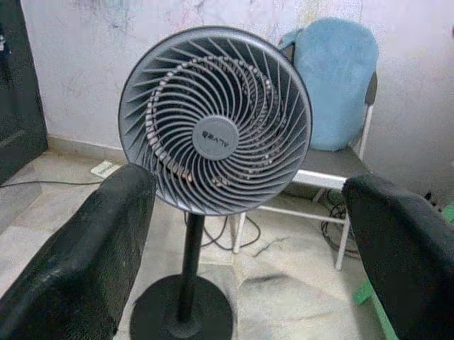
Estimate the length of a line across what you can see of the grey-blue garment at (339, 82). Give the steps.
Physical span ≈ 41.8 cm
Endpoints: (320, 20), (356, 135)
Apparent span = sqrt((356 - 320)^2 + (135 - 20)^2) = 121 px
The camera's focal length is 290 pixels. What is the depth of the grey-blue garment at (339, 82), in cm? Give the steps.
Distance = focal length * physical span / apparent span = 290 * 41.8 / 121 = 100.2 cm
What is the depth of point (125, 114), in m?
0.36
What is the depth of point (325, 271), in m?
1.02
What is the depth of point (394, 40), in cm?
102.0
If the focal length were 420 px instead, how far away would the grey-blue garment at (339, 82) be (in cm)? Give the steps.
Distance = focal length * physical span / apparent span = 420 * 41.8 / 121 = 145.1 cm
